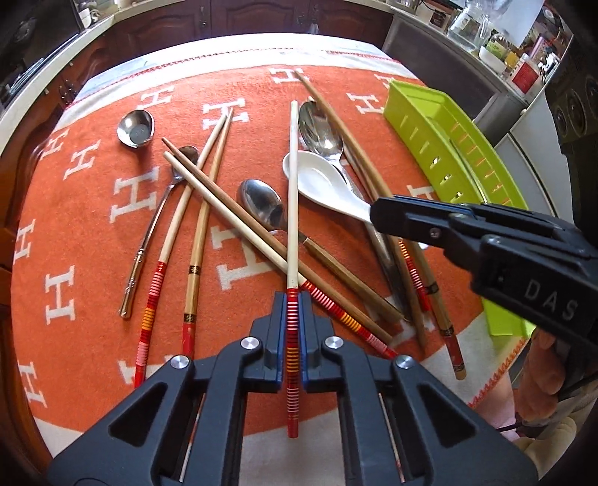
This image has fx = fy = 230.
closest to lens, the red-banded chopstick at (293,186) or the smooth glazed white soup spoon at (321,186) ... The red-banded chopstick
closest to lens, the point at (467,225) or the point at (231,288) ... The point at (467,225)
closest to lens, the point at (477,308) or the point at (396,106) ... The point at (477,308)
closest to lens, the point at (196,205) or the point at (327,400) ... The point at (327,400)
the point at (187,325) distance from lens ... 4.7 inches
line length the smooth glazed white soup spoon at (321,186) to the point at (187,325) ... 5.3 inches
